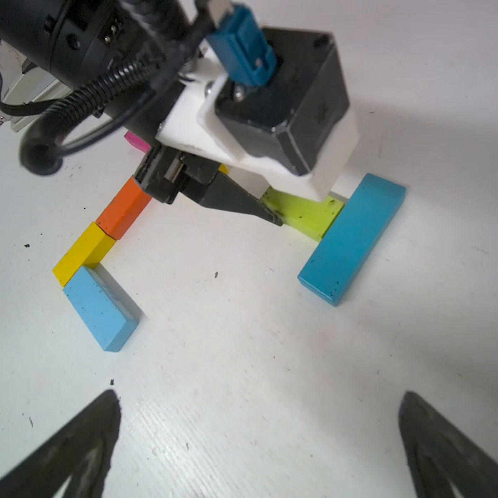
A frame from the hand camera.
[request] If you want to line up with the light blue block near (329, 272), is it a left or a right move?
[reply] Right.
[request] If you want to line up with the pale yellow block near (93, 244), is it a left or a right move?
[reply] Left.
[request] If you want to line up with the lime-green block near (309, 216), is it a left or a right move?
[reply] Right.
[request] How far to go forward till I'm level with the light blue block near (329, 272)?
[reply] About 9.6 cm.
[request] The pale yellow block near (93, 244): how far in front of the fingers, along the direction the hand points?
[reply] About 18.2 cm.
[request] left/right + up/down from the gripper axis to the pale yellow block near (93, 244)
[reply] Left: 15.7 cm, then down: 3.2 cm.
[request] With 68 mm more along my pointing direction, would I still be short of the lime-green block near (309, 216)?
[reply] Yep.
